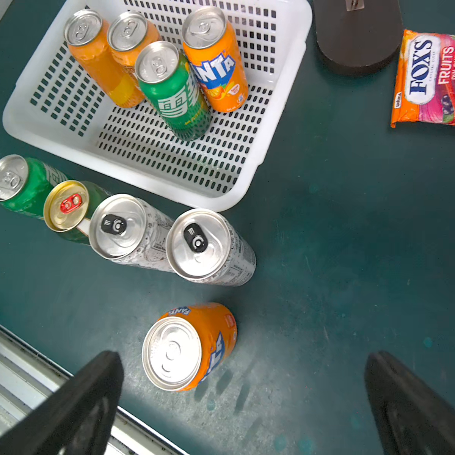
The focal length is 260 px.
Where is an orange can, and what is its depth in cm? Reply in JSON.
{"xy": [182, 350], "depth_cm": 21.6}
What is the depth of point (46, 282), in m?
0.386
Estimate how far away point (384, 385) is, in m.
0.077
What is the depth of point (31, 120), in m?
0.350
